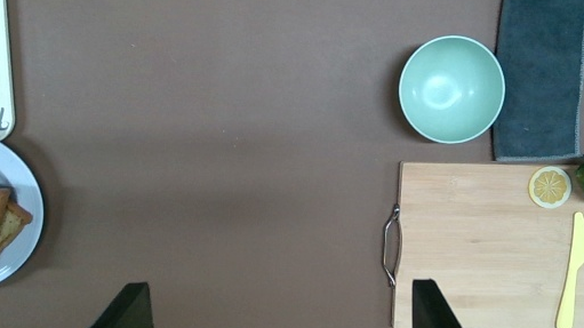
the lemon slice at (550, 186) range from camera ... 23.6 in
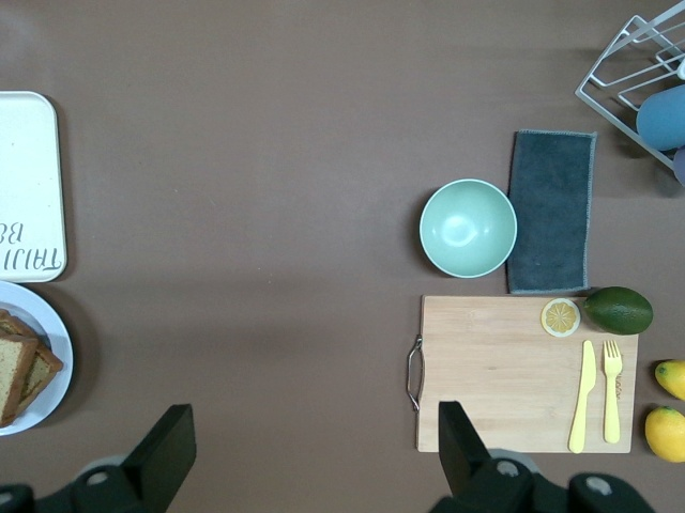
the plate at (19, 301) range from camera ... 22.3 in
